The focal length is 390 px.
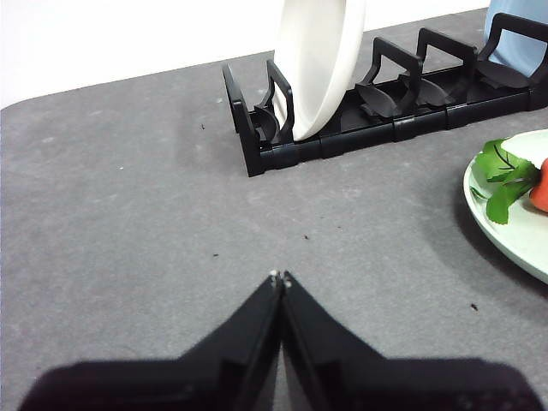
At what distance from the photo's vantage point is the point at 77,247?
338mm

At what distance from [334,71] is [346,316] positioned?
0.613 ft

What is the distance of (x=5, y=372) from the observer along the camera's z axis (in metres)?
0.25

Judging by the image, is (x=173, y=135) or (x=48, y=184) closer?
(x=48, y=184)

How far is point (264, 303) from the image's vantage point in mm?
104

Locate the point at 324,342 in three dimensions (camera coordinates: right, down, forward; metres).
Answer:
(0.009, 0.029, 0.084)

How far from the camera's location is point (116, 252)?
32.5cm

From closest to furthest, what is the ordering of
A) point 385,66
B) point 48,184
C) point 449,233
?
point 449,233 → point 48,184 → point 385,66

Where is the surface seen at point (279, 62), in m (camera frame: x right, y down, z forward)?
(-0.001, -0.170, 0.460)

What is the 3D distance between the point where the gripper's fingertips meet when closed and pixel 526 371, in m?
0.16

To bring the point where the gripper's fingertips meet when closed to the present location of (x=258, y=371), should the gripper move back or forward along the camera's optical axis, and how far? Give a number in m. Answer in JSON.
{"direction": "back", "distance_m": 0.048}

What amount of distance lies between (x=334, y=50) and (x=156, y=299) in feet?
0.87

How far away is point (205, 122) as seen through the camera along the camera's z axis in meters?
0.52

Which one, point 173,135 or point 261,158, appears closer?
point 261,158

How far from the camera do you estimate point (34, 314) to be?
0.28 metres

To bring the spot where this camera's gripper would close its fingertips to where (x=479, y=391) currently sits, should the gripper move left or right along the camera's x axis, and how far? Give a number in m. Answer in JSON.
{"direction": "right", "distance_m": 0.027}

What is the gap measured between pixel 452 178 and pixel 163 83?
0.51 metres

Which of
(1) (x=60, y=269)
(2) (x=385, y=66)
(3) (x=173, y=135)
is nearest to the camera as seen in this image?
(1) (x=60, y=269)

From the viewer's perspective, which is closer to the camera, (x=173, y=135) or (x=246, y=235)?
(x=246, y=235)

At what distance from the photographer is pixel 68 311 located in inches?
11.09

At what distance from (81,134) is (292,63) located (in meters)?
0.31

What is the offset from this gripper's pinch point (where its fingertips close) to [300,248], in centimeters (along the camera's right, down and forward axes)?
(1.5, 0.6, 16.8)

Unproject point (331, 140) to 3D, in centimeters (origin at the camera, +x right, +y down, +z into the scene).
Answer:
(5.2, -6.6, 39.2)

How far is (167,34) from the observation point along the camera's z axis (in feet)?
2.29

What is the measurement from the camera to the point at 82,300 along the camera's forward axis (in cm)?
28.8

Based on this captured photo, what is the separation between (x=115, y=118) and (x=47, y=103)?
192 millimetres

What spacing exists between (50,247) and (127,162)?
140 millimetres
